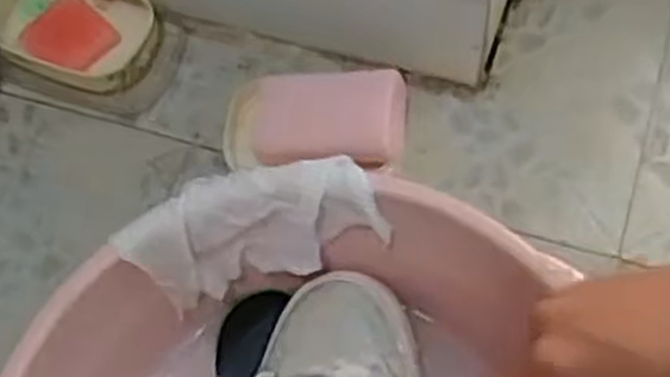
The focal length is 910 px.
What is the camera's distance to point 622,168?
62.6cm

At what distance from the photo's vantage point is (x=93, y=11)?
0.703 m

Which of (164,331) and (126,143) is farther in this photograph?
(126,143)

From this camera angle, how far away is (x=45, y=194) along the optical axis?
64.7 cm

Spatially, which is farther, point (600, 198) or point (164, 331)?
point (600, 198)

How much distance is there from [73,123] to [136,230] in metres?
0.228

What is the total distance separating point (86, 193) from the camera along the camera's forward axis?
648mm

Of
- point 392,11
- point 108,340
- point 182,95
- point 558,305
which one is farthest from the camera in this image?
point 182,95

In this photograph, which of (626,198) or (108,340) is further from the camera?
(626,198)

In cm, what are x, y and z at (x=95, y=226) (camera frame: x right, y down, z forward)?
(-16.5, 2.6, 63.4)

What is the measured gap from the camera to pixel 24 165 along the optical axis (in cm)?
65.9

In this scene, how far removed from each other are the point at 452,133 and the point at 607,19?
15.7cm

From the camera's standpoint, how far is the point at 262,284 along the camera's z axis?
545mm

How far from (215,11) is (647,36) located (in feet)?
1.045

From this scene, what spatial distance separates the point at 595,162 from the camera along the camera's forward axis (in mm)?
628

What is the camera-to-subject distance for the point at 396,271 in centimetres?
54.3

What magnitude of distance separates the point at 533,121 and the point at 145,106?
0.281 meters

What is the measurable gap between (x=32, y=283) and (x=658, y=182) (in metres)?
0.429

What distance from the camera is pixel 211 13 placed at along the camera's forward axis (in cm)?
68.0

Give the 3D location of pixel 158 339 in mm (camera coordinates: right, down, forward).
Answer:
(-102, 88, 534)

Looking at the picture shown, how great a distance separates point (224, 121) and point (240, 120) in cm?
2.6

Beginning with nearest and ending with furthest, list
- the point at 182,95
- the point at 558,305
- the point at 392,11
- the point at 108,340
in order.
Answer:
the point at 558,305 → the point at 108,340 → the point at 392,11 → the point at 182,95

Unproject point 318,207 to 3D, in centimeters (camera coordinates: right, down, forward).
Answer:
(-0.9, 1.0, 48.9)
